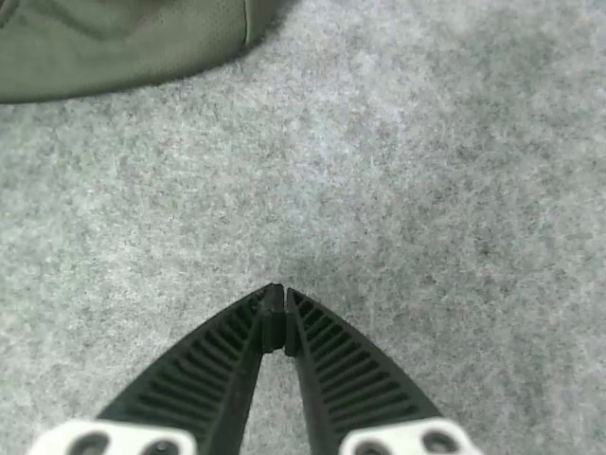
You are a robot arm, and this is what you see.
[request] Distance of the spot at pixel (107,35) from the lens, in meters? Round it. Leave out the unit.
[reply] 0.13
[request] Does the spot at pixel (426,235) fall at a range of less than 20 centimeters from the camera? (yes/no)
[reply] Yes.
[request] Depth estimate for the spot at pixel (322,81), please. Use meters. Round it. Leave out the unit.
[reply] 0.15
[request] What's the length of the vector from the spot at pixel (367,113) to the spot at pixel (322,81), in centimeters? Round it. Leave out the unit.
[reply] 2
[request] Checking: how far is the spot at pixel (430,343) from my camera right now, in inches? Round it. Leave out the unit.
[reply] 5
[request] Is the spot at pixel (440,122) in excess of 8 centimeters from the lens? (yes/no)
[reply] Yes.
